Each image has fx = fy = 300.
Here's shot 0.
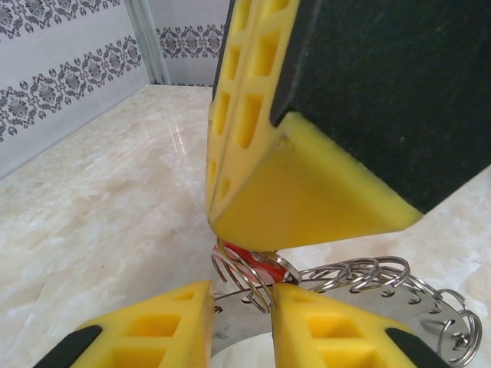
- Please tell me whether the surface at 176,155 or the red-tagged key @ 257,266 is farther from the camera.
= surface at 176,155
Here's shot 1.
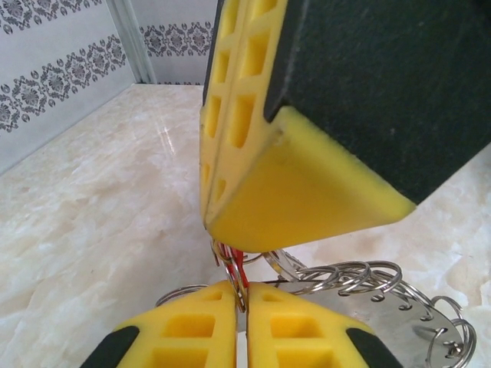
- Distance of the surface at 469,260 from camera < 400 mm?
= yes
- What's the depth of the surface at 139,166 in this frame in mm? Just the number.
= 443
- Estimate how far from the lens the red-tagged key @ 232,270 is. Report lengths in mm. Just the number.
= 91
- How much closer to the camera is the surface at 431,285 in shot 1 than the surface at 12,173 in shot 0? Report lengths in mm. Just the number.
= 247
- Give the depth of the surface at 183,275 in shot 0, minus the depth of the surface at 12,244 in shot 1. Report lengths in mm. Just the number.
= -70
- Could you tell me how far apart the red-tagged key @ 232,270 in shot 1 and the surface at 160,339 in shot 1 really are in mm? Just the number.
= 34
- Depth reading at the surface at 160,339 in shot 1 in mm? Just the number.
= 60
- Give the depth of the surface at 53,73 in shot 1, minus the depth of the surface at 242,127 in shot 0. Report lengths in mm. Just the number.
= 520
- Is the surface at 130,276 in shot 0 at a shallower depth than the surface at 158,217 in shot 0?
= yes
